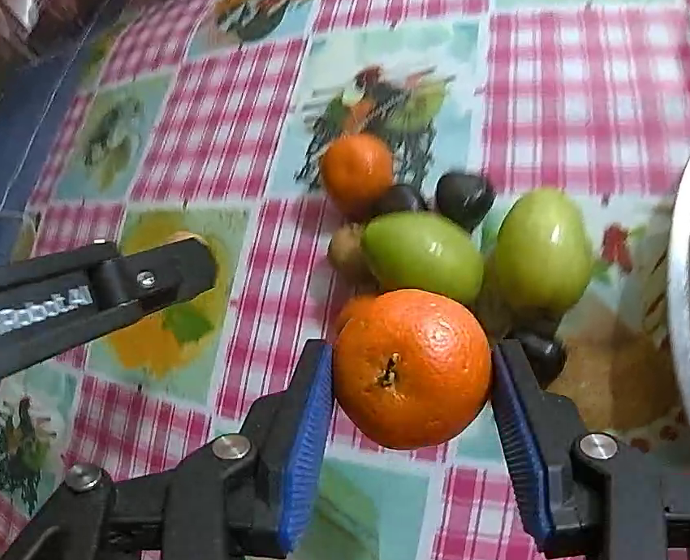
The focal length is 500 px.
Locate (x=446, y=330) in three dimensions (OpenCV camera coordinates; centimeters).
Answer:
(2.2, 1.1, 10.6)

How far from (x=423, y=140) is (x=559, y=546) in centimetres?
21.5

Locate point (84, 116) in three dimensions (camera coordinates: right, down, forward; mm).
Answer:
(-250, -145, 405)

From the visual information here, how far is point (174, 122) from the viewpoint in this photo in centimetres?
33.8

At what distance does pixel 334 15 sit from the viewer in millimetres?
303

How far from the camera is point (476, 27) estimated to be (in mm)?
255

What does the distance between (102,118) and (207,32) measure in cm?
12.4

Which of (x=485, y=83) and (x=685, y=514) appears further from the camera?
(x=485, y=83)

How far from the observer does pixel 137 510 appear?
7.0 cm

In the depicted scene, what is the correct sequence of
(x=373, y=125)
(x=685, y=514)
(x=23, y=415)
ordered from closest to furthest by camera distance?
(x=685, y=514), (x=373, y=125), (x=23, y=415)

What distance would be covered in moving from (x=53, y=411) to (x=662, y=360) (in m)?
0.366

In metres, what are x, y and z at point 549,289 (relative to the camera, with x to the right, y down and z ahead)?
(0.074, 0.004, 0.169)

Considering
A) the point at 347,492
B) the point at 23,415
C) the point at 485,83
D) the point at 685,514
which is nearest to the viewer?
the point at 685,514

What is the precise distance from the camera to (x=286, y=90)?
0.299 m

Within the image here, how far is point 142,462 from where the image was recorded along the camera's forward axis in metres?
0.256

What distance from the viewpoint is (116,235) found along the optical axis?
1.066ft

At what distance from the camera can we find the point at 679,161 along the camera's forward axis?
18.5 cm

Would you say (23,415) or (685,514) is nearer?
(685,514)

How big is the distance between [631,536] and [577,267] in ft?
0.429

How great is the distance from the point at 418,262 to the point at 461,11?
0.576ft

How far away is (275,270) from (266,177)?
0.194 feet

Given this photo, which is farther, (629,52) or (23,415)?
(23,415)

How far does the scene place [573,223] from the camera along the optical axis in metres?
0.171
